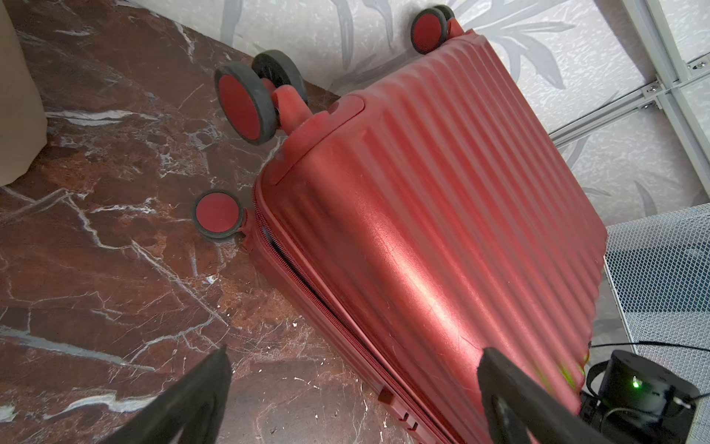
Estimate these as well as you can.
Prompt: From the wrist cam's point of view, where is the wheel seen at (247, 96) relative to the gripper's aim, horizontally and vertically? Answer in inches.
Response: left 3, then up 3

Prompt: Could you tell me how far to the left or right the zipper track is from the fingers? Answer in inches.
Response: left 2

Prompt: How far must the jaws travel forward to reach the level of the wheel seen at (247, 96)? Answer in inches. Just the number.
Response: 5

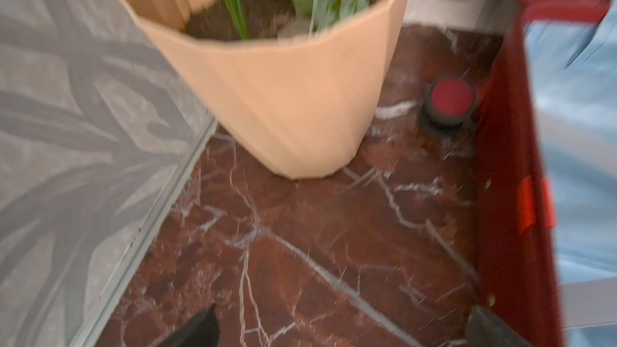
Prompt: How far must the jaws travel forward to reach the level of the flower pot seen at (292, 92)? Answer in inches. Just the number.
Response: 4

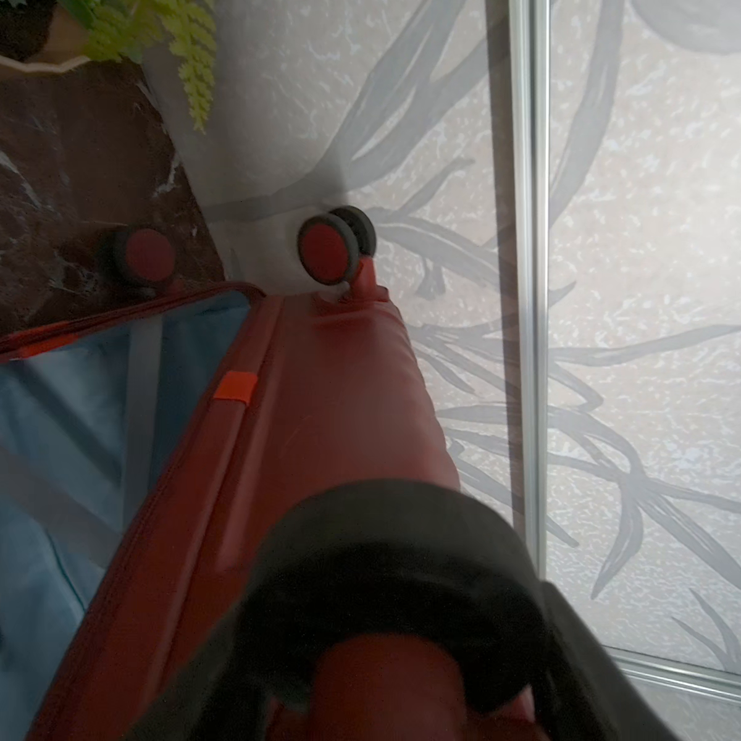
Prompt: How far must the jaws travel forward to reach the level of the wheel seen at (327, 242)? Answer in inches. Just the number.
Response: 13

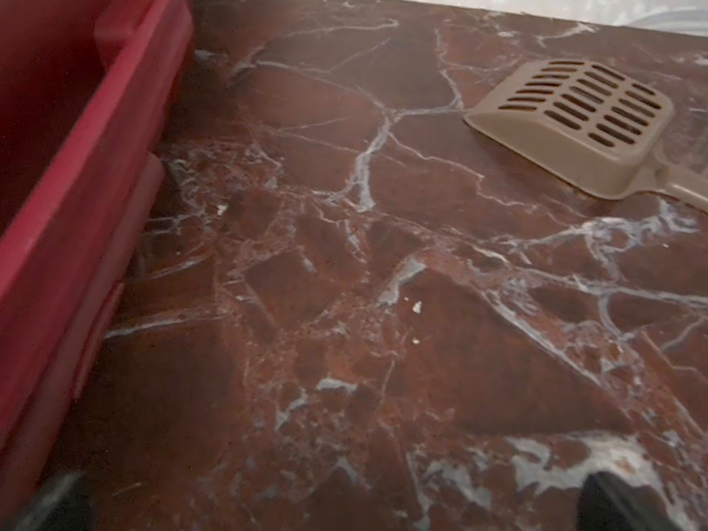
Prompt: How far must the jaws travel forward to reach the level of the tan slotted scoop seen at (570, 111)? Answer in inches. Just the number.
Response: 8

